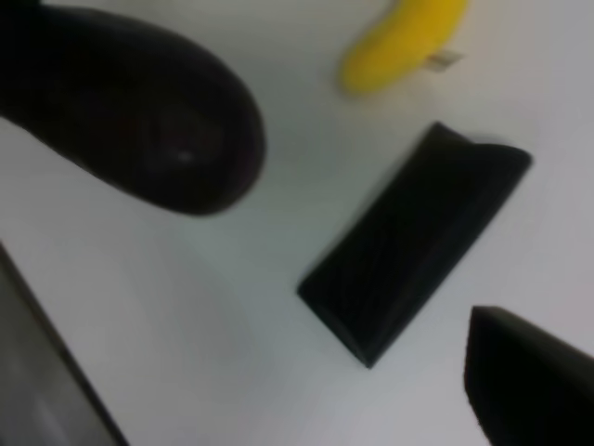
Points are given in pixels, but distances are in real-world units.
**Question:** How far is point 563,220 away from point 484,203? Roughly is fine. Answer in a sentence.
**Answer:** The vector from point 563,220 to point 484,203 has a length of 6 centimetres.

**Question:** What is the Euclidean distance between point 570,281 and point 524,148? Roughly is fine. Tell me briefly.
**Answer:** The distance from point 570,281 to point 524,148 is 9 centimetres.

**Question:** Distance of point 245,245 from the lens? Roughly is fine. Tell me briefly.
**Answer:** The z-distance from the camera to point 245,245 is 39 centimetres.

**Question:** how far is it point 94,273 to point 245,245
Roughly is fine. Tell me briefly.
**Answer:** The Euclidean distance from point 94,273 to point 245,245 measures 11 centimetres.

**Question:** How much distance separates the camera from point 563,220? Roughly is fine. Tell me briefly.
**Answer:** The picture puts point 563,220 at a depth of 38 centimetres.

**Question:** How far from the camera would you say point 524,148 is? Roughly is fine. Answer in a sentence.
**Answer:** From the look of it, point 524,148 is 39 centimetres from the camera.

